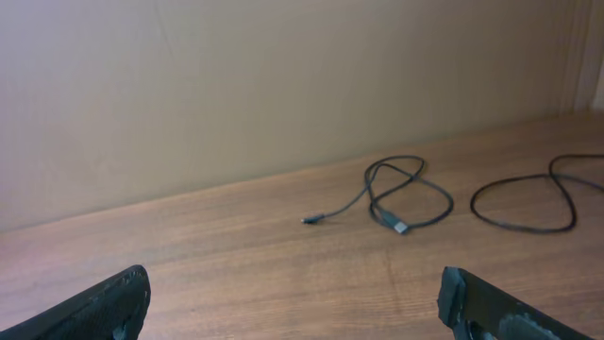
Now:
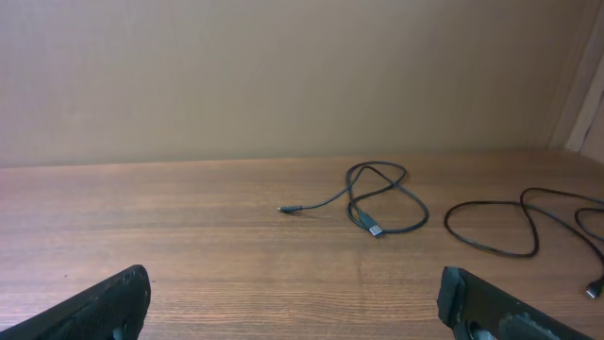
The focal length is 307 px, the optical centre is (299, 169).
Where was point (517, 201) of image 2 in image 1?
[546, 173]
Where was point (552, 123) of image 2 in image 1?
[572, 83]
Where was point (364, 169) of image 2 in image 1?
[380, 167]
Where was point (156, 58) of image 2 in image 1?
[164, 97]
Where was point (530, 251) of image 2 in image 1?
[568, 224]
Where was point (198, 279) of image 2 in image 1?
[235, 302]
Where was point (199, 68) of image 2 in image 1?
[205, 98]
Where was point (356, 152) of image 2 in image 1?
[371, 151]
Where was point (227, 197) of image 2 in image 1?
[252, 217]
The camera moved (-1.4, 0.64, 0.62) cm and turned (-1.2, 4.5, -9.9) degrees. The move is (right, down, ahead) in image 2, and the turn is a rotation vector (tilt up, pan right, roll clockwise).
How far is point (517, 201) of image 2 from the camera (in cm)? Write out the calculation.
In image 1: (546, 173)
Lens distortion: small
Corrected for the turn = (546, 173) rotated by (1.2, -4.5, 9.9) degrees = (505, 205)
Parallax in x = 505 - 517 = -12 px
Pixels from centre = 505 - 299 = 206 px
Depth = (focal length × move right - pixels from centre × move ahead) / parallax = (307 × (-1.4) - 206 × 0.62) / (-12) = (-429.8 - 127.72) / (-12) = -557.52 / (-12) = 46.5 cm
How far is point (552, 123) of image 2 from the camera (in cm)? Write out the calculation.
In image 1: (572, 83)
Lens distortion: small
Corrected for the turn = (572, 83) rotated by (1.2, -4.5, 9.9) degrees = (543, 125)
Parallax in x = 543 - 552 = -9 px, too small to triangulate
Depth ≈ 60.8 cm
